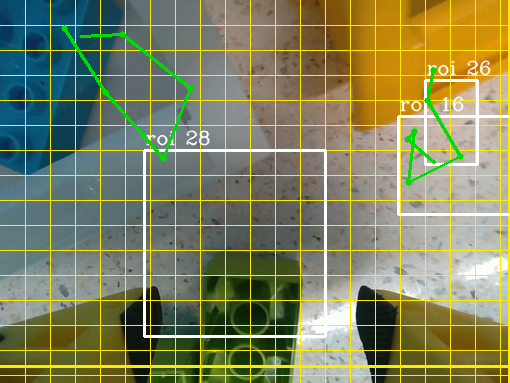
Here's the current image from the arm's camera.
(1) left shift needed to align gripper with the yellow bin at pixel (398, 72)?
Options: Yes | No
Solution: No
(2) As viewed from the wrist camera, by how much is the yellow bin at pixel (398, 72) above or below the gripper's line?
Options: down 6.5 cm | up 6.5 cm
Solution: up 6.5 cm
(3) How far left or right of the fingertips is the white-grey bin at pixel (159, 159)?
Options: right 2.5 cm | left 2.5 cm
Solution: left 2.5 cm
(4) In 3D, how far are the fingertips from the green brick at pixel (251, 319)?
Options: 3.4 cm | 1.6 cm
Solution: 1.6 cm
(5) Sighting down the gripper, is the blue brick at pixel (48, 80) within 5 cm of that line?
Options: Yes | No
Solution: No
